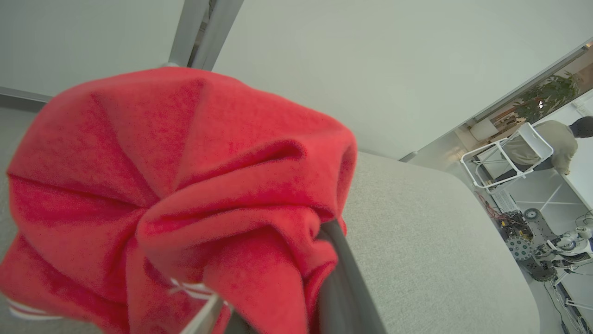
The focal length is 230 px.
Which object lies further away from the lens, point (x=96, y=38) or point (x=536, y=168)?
Point (x=536, y=168) is deeper.

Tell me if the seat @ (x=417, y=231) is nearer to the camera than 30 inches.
yes

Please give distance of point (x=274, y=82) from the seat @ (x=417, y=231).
About 16.5 inches.

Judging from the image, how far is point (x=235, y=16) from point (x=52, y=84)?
~13.8 inches

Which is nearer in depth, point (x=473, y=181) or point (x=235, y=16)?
Point (x=235, y=16) is the nearer one.

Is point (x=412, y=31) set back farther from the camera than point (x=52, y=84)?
yes

